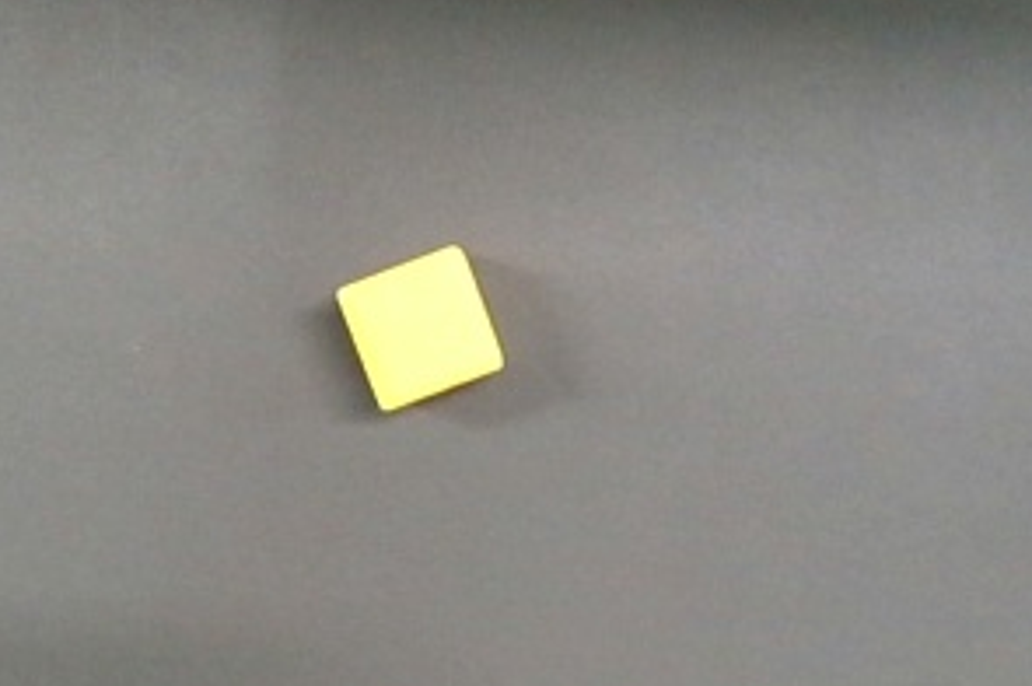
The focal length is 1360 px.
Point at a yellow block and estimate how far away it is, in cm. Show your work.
Location: (421, 330)
Opposite edges: (360, 351), (484, 304)
Apparent size = √((484 - 360)² + (351 - 304)²) = 133 px
Real size ≈ 5.0 cm
Depth = focal length · real size / apparent size = 1360 · 5.0 / 133 = 51.1 cm
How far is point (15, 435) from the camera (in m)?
0.577
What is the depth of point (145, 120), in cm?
55.9
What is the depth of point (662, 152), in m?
0.552
